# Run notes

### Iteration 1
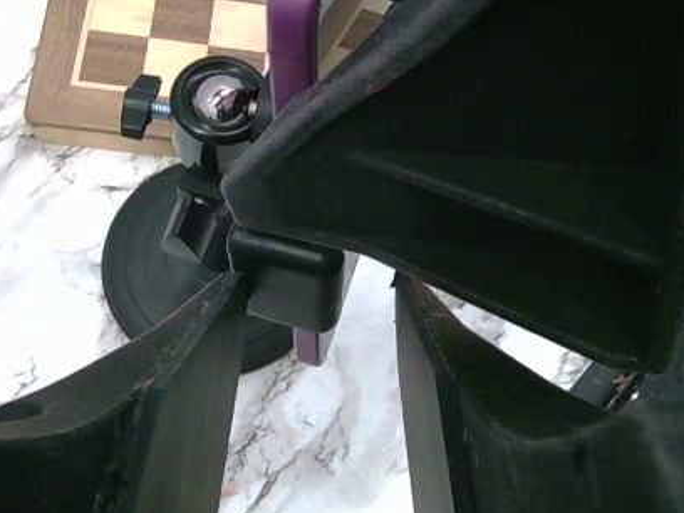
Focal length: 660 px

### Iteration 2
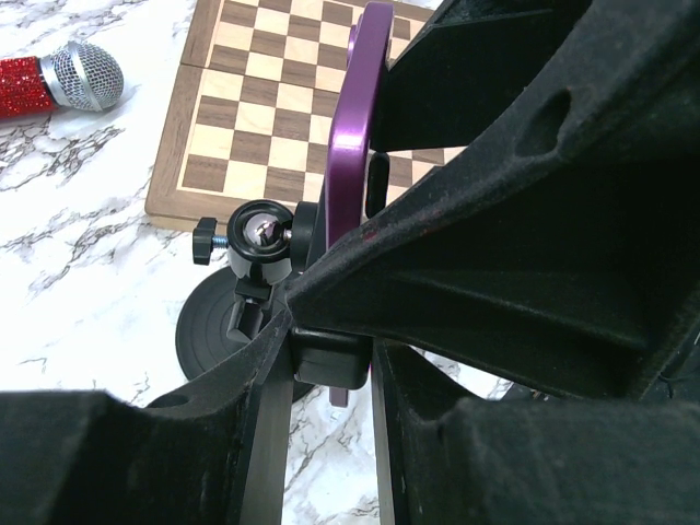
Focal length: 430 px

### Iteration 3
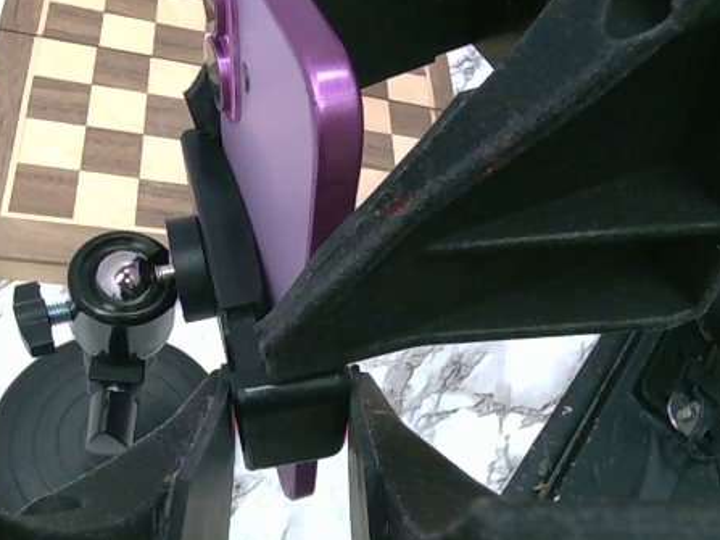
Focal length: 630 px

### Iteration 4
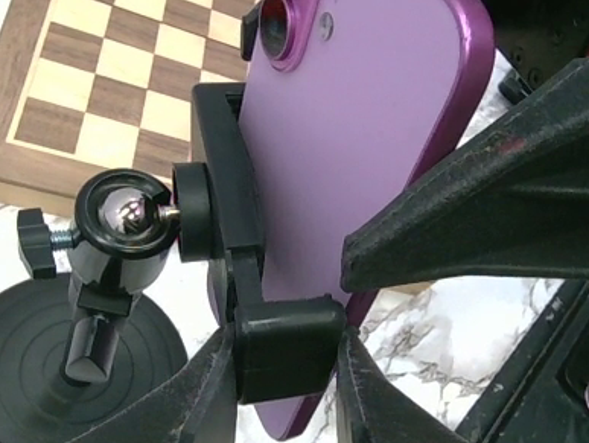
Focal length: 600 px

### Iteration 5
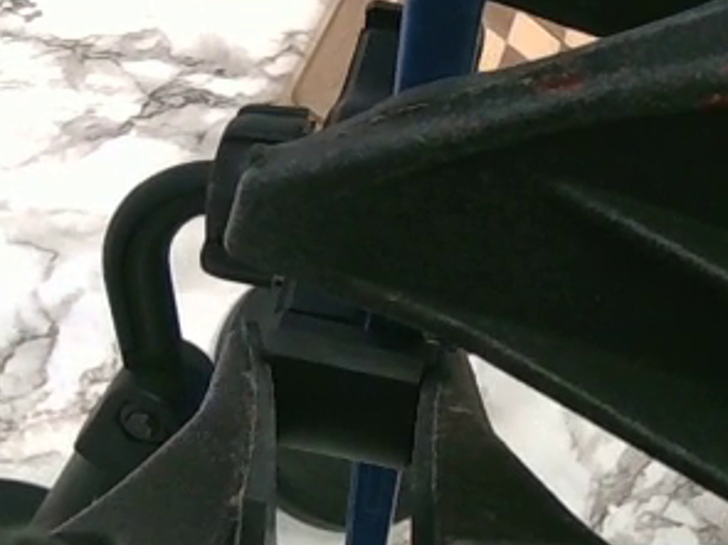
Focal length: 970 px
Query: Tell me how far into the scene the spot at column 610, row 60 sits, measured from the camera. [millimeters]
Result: About 88 mm from the camera.
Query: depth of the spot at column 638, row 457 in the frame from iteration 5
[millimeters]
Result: The camera is 473 mm from the spot at column 638, row 457 in the frame from iteration 5.
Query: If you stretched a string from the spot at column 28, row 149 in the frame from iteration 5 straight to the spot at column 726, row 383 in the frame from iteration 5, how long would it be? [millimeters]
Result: It's about 311 mm.
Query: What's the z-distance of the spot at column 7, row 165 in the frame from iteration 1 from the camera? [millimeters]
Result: Depth: 333 mm.
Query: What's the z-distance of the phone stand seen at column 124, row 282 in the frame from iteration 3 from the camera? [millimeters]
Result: The depth is 150 mm.
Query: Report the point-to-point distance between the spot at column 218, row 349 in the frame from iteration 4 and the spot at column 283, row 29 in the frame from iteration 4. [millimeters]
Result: It's about 79 mm.
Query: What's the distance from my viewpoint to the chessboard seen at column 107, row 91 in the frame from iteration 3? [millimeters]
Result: 357 mm from the camera.
